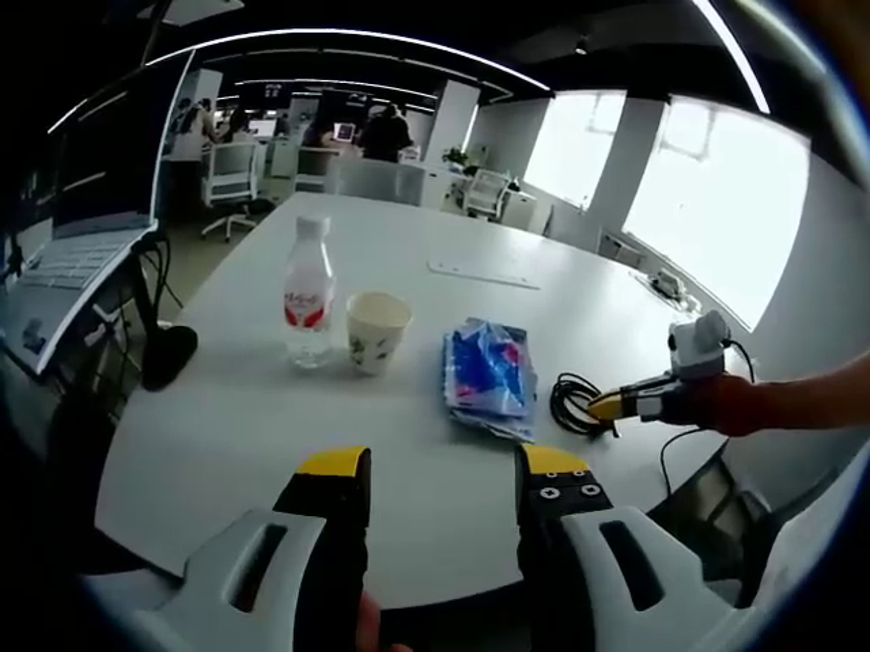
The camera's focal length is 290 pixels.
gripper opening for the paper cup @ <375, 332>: 61 millimeters
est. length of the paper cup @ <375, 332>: 91 millimeters
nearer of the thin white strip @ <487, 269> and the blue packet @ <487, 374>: the blue packet
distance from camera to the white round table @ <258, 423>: 229 millimeters
